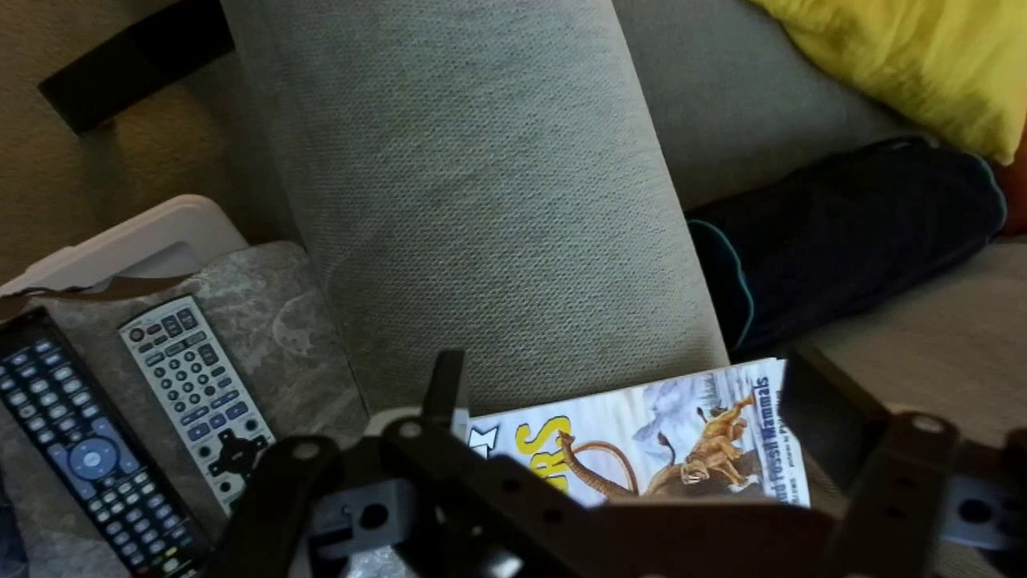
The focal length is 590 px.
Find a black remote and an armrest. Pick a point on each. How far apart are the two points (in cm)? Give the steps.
Black remote: at (95, 457), depth ≈ 37.0 cm
Armrest: at (481, 200), depth ≈ 33.7 cm
Offset in the image plane ≈ 29.0 cm
Depth offset = 37.0 − 33.7 = 3.3 cm
Distance = √(offset in the image plane² + depth offset²) = √(29.0² + 3.3²) = 29.2 cm
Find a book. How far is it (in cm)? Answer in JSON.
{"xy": [682, 441], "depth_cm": 35.7}
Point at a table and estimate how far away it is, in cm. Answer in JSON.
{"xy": [280, 313], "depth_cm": 43.4}
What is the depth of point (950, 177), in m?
0.653
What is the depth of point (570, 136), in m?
0.356
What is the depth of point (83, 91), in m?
0.784
